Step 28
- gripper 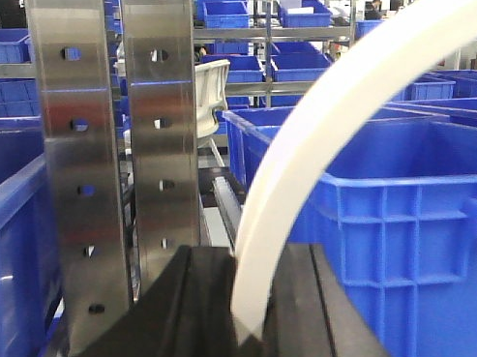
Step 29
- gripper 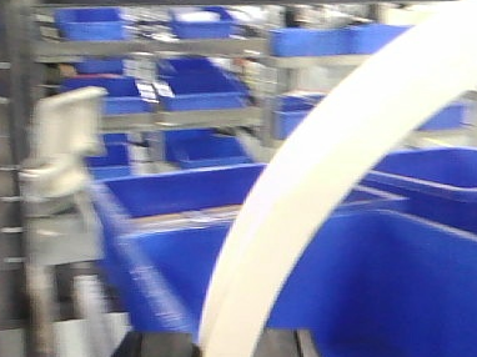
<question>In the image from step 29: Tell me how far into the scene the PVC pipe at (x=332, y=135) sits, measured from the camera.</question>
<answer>Estimated at 88 millimetres.</answer>
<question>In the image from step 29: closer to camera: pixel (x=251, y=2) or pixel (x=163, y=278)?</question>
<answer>Pixel (x=163, y=278) is closest.</answer>
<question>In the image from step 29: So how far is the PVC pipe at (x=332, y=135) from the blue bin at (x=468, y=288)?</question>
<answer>Approximately 538 millimetres.</answer>
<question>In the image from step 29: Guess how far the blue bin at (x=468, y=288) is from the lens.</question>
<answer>Depth: 577 millimetres.</answer>
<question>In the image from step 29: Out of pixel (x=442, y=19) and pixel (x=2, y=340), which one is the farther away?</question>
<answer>Pixel (x=2, y=340) is the more distant one.</answer>
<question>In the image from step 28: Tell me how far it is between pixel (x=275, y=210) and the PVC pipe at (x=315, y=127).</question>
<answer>It's about 17 millimetres.</answer>
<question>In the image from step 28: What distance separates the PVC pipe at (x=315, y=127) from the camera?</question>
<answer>The depth is 83 millimetres.</answer>
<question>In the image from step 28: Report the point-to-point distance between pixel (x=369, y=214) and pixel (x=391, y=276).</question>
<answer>~51 millimetres</answer>
